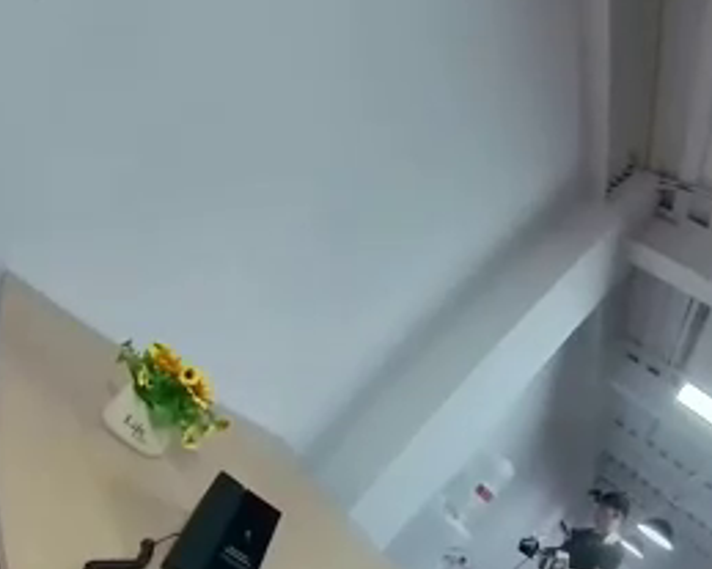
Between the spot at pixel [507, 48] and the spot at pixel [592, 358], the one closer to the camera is the spot at pixel [507, 48].
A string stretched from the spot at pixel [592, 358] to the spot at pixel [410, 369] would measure 212 centimetres.
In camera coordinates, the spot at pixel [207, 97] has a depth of 101 centimetres.
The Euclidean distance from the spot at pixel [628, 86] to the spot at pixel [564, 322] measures 120 centimetres.
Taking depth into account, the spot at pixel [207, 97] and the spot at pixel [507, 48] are 95 centimetres apart.
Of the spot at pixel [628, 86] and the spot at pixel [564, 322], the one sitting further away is the spot at pixel [564, 322].
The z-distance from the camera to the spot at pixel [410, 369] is 184 centimetres.
